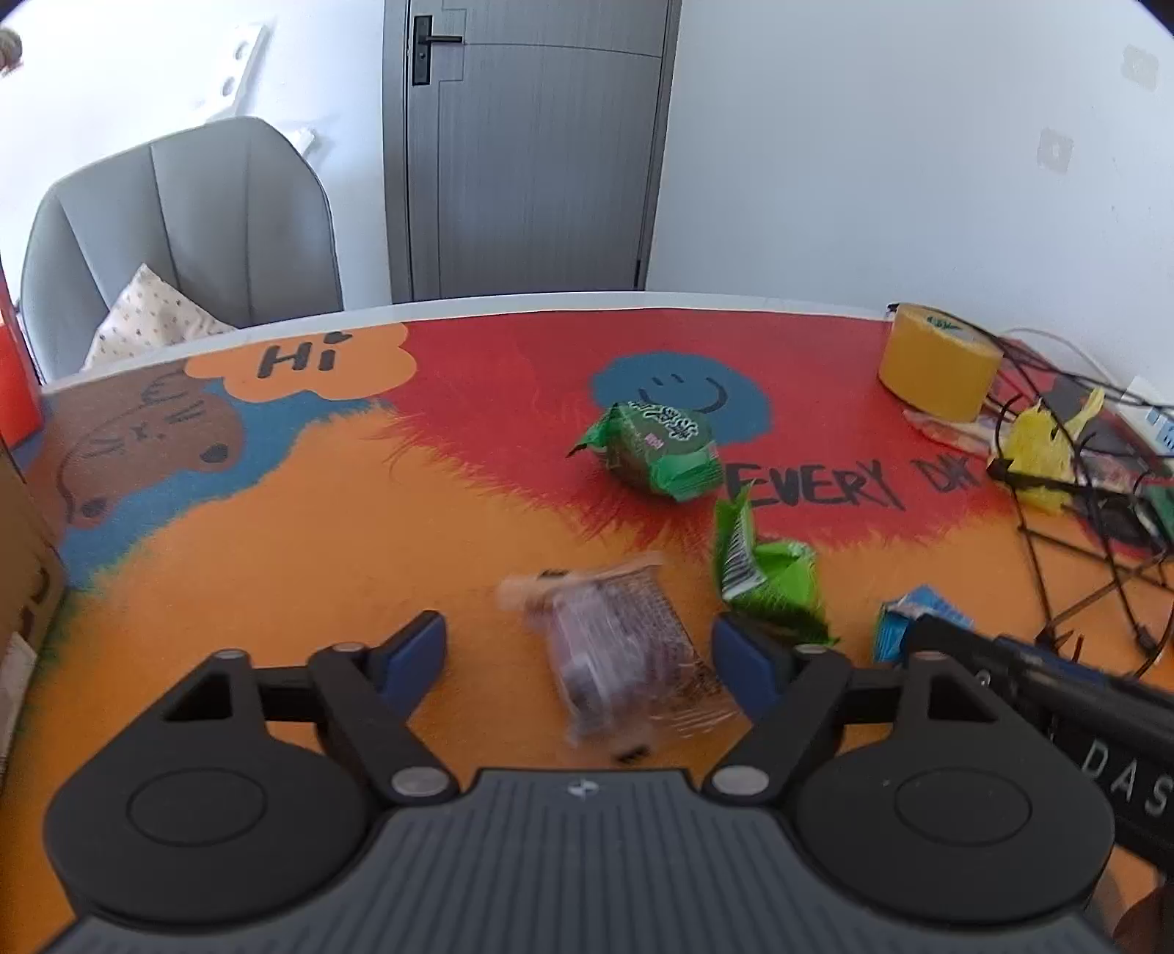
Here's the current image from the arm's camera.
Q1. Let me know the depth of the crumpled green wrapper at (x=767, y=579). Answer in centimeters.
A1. 14.7

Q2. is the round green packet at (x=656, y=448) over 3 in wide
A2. nope

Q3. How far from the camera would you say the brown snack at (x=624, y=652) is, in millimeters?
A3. 133

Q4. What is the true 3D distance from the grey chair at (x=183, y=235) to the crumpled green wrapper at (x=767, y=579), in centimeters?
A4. 82.3

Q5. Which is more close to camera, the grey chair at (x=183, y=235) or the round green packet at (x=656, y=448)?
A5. round green packet

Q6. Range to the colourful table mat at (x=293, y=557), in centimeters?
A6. 17.9

